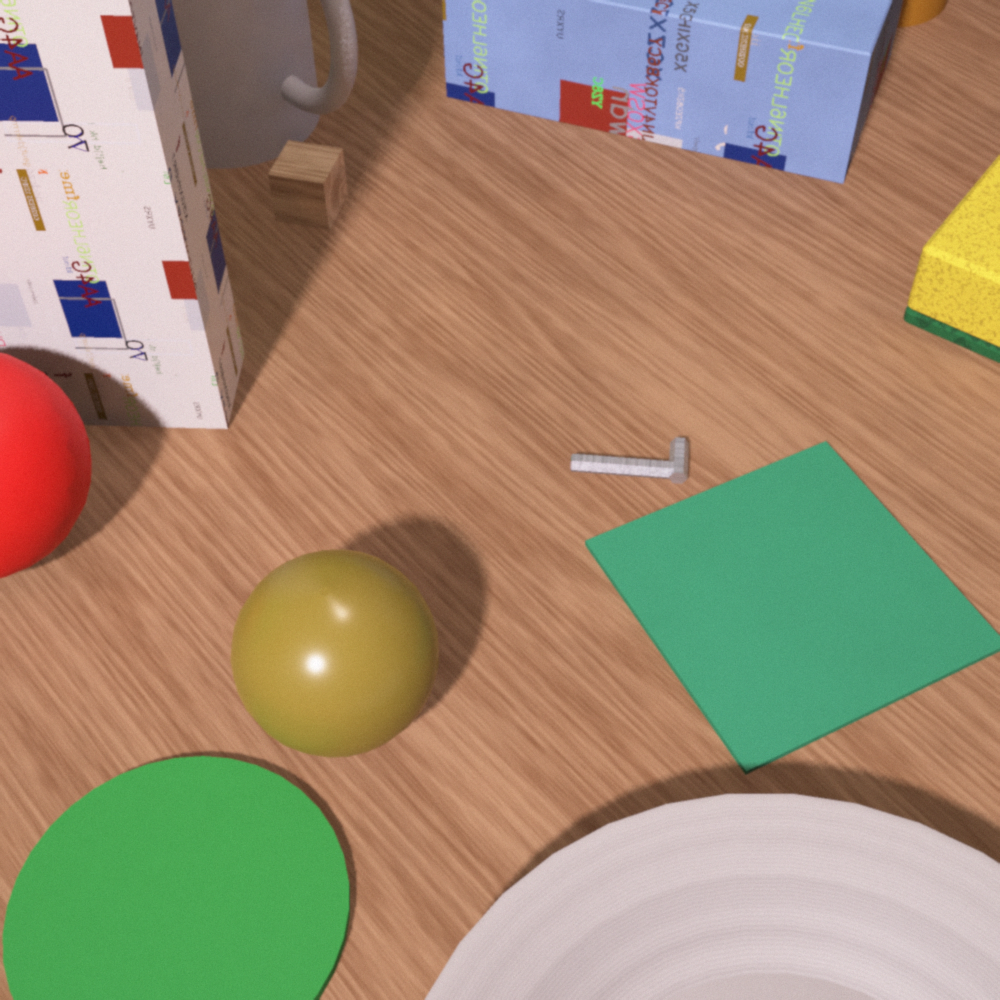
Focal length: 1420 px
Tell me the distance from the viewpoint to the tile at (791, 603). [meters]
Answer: Estimated at 0.430 metres.
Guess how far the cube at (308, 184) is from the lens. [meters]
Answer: 0.534 metres, roughly.
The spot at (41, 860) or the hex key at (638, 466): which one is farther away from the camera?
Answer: The hex key at (638, 466) is further.
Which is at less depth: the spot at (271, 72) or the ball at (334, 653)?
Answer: I'd say the ball at (334, 653).
